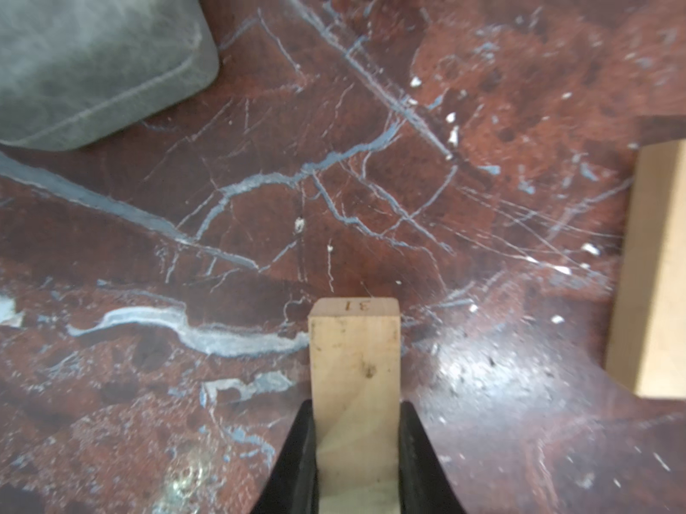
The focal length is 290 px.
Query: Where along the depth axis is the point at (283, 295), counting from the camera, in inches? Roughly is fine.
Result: It's about 4 in away.
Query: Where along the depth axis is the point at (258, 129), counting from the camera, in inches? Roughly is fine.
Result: It's about 4 in away.
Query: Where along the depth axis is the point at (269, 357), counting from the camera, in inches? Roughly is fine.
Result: It's about 4 in away.
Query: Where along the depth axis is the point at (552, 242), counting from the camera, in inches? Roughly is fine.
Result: It's about 4 in away.
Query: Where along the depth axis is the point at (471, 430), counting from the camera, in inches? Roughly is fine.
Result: It's about 4 in away.
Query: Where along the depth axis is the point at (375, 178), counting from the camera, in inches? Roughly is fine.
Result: It's about 4 in away.
